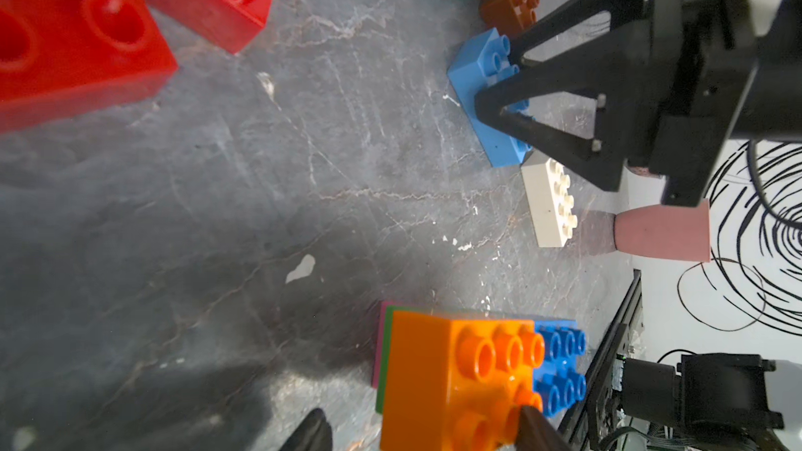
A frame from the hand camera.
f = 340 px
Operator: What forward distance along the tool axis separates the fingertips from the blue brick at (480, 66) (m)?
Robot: 0.121 m.
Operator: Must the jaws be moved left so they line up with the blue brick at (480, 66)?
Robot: No.
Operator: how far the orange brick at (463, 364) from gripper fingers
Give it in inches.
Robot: 1.1 in.
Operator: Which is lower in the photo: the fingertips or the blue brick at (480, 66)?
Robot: The fingertips.
